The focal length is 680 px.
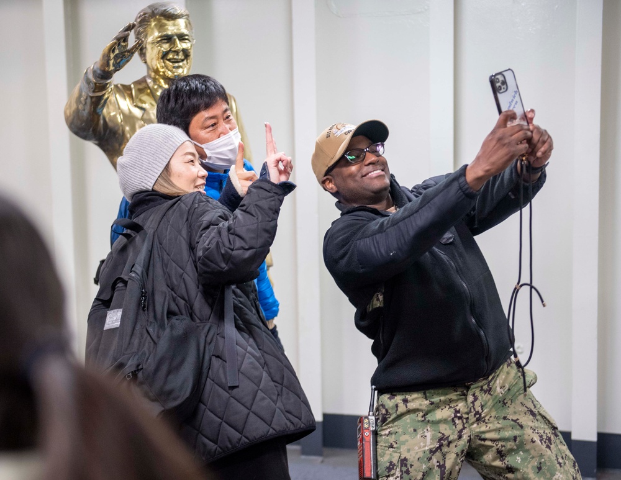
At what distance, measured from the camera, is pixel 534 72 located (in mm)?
3418

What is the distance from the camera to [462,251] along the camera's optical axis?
1.98 meters

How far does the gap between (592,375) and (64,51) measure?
3.37 meters

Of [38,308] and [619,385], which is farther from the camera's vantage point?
[619,385]

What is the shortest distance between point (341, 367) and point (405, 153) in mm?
1244

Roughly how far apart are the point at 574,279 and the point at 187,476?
3094 millimetres

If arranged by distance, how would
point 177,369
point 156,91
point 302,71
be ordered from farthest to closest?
point 302,71 → point 156,91 → point 177,369

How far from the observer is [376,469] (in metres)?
1.88

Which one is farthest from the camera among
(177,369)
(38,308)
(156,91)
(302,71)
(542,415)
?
(302,71)

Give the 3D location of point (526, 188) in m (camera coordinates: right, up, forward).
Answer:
(0.63, 0.15, 1.98)

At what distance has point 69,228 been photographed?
4020 millimetres

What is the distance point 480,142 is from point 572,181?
0.49 metres

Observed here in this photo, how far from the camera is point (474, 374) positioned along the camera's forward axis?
6.16ft

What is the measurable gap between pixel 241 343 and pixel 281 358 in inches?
5.3

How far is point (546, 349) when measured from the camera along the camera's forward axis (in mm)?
3479

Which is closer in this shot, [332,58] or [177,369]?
[177,369]

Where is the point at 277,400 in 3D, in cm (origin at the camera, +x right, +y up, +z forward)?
(-8, -39, 165)

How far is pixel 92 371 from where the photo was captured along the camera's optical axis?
51 cm

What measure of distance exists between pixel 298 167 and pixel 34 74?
183 centimetres

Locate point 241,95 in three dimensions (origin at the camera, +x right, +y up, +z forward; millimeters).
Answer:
(-404, 840, 3947)

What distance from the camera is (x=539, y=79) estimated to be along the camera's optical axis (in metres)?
3.41

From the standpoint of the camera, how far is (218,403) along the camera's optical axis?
1618 mm

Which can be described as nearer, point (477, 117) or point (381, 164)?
point (381, 164)
